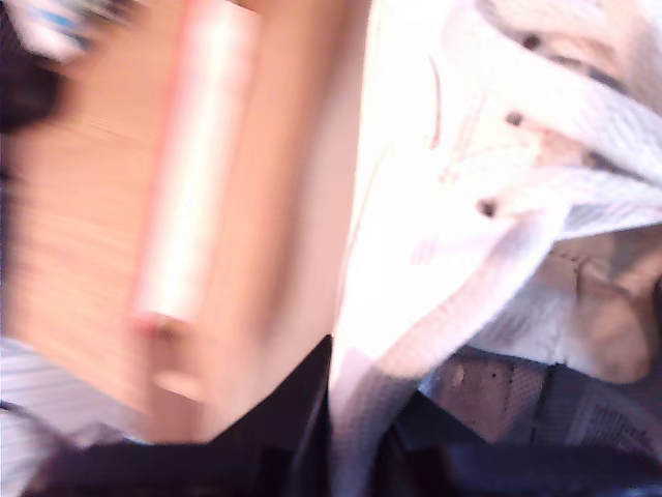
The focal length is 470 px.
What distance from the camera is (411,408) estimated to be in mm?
90

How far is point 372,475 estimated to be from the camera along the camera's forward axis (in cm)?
9.7

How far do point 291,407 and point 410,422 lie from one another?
0.023m

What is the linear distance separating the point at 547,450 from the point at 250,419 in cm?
5.1

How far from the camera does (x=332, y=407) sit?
9.7cm

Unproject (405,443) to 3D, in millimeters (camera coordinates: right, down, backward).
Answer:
(11, 32, -78)

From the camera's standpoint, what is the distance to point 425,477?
0.211 feet

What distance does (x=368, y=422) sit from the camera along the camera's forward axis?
0.308 ft

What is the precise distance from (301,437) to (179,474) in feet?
0.101

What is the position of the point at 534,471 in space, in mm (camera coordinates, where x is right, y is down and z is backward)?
(22, 25, -54)

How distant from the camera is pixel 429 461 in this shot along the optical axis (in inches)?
2.47

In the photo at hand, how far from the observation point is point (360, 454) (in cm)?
9.6

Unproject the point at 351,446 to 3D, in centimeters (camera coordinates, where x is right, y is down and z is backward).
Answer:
(0.3, 4.0, -9.4)

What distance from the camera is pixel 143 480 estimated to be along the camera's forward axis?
0.053 metres

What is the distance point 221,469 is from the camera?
0.054m
